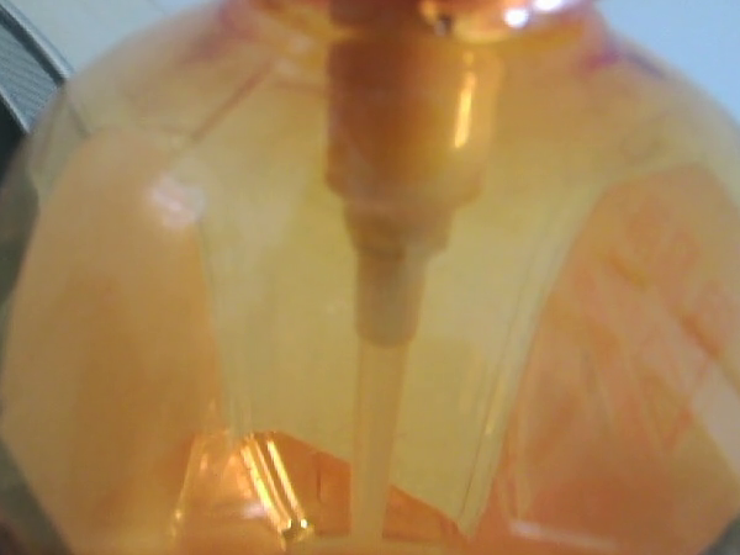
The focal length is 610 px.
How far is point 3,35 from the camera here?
17.4 centimetres

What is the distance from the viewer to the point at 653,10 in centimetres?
31.9

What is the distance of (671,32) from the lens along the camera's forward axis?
12.69 inches

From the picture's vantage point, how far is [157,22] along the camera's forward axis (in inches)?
13.60

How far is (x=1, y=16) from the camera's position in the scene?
17.7cm

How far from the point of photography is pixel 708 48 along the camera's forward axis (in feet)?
1.05

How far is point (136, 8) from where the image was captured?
0.35 metres
